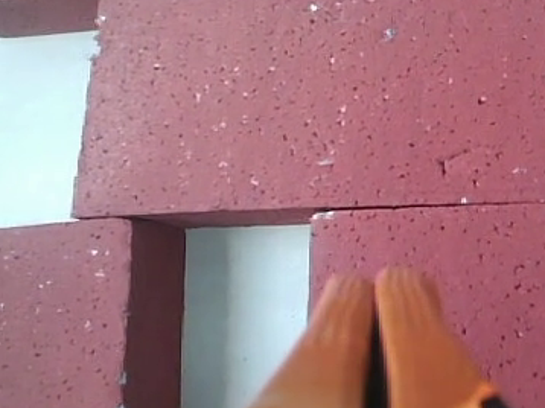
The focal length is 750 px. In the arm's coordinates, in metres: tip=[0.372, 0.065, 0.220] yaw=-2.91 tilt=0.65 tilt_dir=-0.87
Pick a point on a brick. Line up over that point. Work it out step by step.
Brick: at (40, 331)
Where the gripper would land: (528, 309)
Error right in the picture ≈ -0.229 m
Error up in the picture ≈ -0.014 m
Picture right, in the arm's axes = (cos(yaw), sin(yaw)) = (cos(-2.91), sin(-2.91)) = (-0.973, -0.230)
Picture up, in the arm's axes = (-sin(yaw), cos(yaw)) = (0.230, -0.973)
Move = error right · picture right + error up · picture up = -0.229 · (-0.973, -0.230) + (-0.014) · (0.230, -0.973) = (0.220, 0.066) m
Goal = tip + move = (0.372, 0.065) + (0.220, 0.066) = (0.592, 0.131) m
Distance to move = √(0.220² + 0.066²) = 0.230 m
Lined up before moving (within 0.02 m)? 0.230 ≥ 0.02, so no
